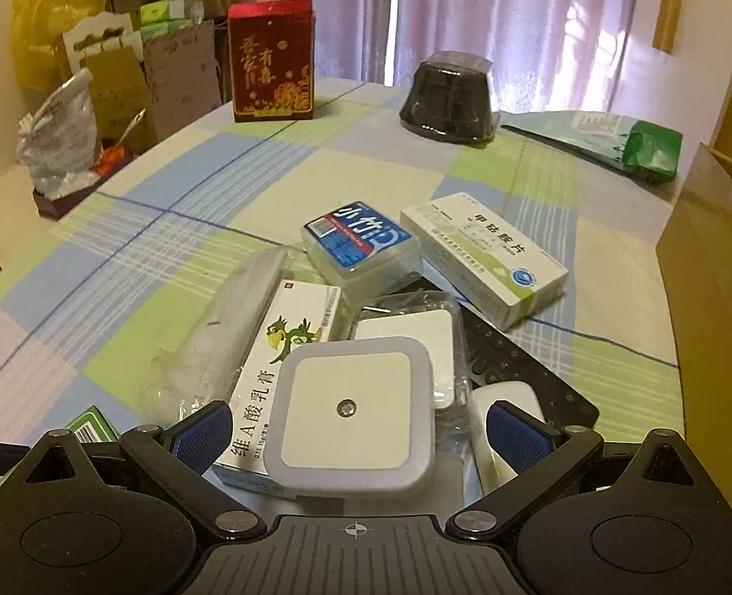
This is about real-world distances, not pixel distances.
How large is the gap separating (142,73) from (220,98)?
45.6 centimetres

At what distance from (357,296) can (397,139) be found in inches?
11.67

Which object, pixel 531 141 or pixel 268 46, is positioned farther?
pixel 531 141

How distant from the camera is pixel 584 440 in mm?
80

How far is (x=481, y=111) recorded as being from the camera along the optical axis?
1.496 ft

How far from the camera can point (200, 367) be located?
195 millimetres

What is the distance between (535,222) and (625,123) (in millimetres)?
285

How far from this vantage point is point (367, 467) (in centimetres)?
13.3

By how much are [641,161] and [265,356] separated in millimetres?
518

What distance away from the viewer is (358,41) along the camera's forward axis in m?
1.302

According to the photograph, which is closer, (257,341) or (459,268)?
(257,341)

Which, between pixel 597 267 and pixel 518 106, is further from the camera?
pixel 518 106

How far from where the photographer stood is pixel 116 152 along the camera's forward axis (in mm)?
894

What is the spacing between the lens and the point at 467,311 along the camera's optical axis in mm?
249

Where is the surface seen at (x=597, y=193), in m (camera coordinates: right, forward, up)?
(0.273, 0.414, 0.123)

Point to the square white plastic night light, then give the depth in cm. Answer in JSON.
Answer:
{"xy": [357, 414], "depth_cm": 14.7}

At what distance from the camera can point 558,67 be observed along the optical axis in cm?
111.6

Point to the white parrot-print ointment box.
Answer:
[274, 371]

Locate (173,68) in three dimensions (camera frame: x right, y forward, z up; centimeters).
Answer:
(-56.1, 96.5, 67.6)
